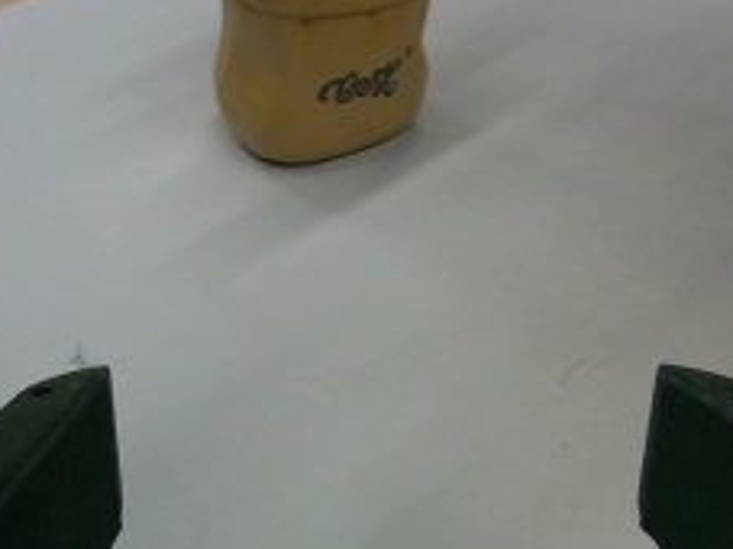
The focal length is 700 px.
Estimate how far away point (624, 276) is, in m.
0.23
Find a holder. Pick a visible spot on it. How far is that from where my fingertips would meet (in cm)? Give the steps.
Where the fingertips would meet: pixel (389, 395), depth: about 11.2 cm
Holder: pixel (324, 62), depth: about 23.8 cm
Ahead = object depth - fingertip depth = 23.8 - 11.2 = 12.6 cm
Right of the fingertips: about -1.0 cm
Down from the fingertips: about -10.6 cm
Total distance = sqrt(ahead^2 + right^2 + down^2) = sqrt(12.6^2 + (-1.0)^2 + (-10.6)^2) = 16.5 cm
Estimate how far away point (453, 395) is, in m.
0.20
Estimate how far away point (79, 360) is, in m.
0.21
